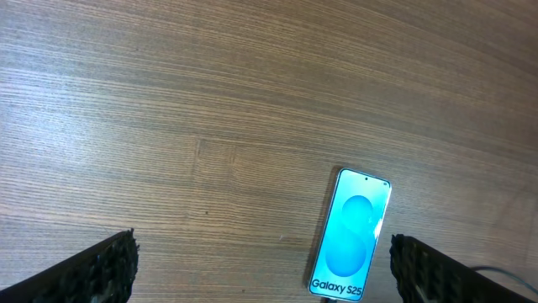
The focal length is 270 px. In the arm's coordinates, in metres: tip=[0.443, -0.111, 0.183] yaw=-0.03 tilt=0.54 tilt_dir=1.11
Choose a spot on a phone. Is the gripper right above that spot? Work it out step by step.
Phone: pixel (361, 194)
Spot straight below the gripper: (223, 189)
Error right in the picture ≈ 0.158 m
Error up in the picture ≈ -0.008 m
Picture right, in the arm's axes = (cos(yaw), sin(yaw)) = (cos(-0.03), sin(-0.03)) = (1.000, -0.030)
Picture up, in the arm's axes = (-sin(yaw), cos(yaw)) = (0.030, 1.000)
Move = error right × picture right + error up × picture up = 0.158 × (1.000, -0.030) + (-0.008) × (0.030, 1.000) = (0.158, -0.013) m
Goal = tip + move = (0.443, -0.111) + (0.158, -0.013) = (0.601, -0.124) m
Length of the move = √(0.158² + (-0.013)²) = 0.159 m
Lined up (within 0.02 m)? 0.159 ≥ 0.02, so no
